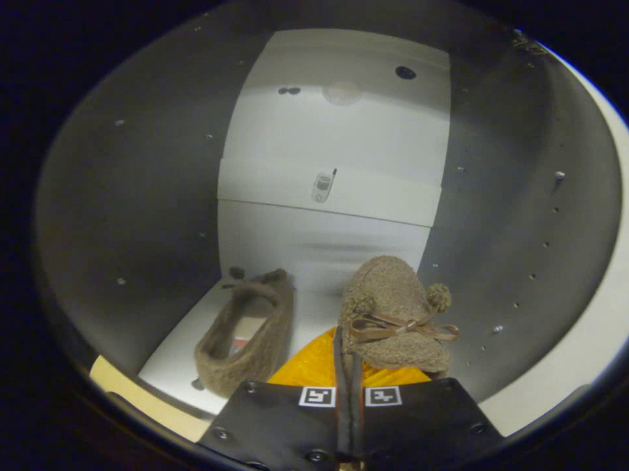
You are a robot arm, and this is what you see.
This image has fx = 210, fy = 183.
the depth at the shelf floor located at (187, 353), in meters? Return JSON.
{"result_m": 0.176}
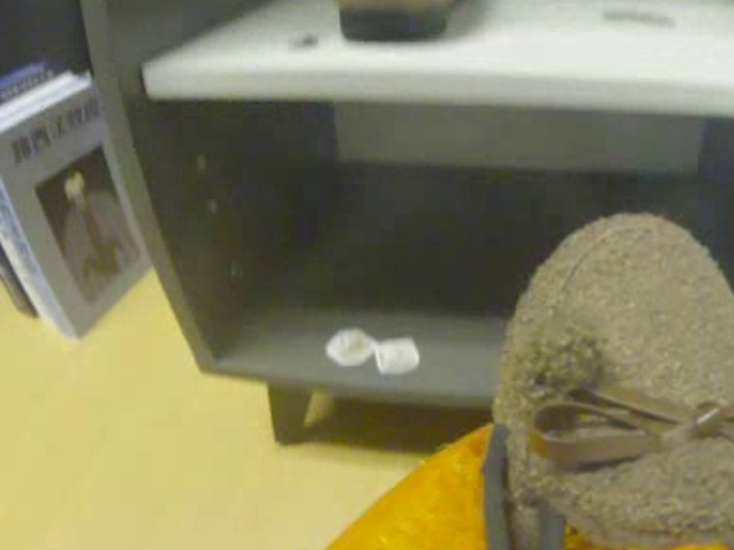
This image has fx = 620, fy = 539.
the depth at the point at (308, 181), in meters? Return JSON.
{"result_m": 0.499}
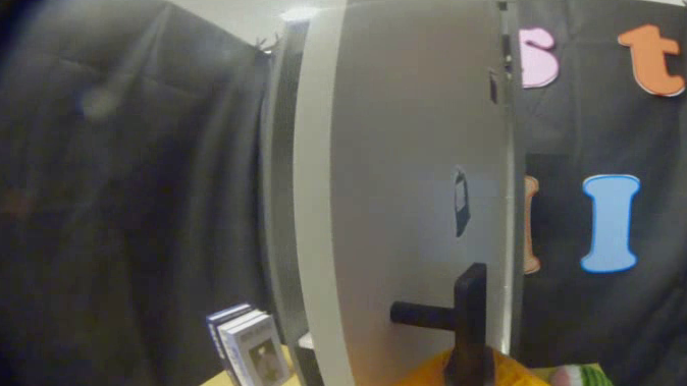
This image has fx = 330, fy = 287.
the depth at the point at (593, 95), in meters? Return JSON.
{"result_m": 0.651}
